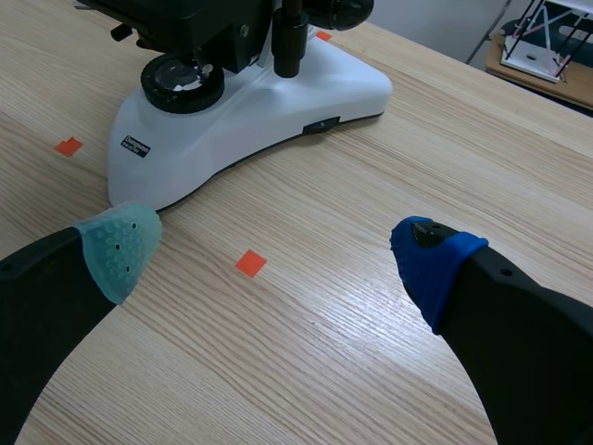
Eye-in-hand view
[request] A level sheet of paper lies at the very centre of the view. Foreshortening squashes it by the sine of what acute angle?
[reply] ~59°
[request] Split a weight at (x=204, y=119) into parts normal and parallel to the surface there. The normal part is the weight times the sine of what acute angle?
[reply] ~55°
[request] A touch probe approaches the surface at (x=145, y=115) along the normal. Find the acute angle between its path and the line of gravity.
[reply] ~31°
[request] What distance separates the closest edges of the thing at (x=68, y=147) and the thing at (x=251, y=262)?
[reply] ~0.196 meters
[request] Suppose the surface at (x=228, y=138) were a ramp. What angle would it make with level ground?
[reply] ~86°
